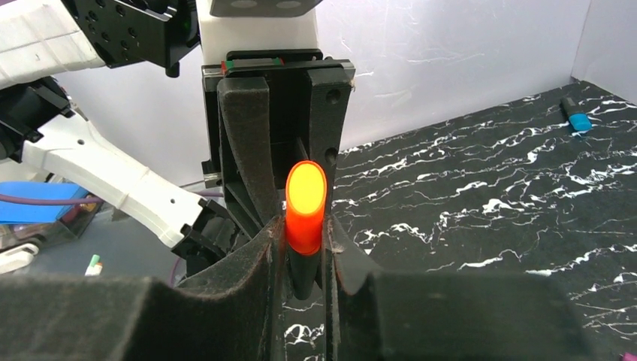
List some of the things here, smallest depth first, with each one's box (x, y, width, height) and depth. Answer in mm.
- white plastic object: [196, 0, 122, 65]; 148 mm
- blue marker: [561, 97, 31, 35]; 589 mm
- green and white marker: [85, 254, 17, 22]; 621 mm
- clear plastic bin: [0, 204, 101, 47]; 700 mm

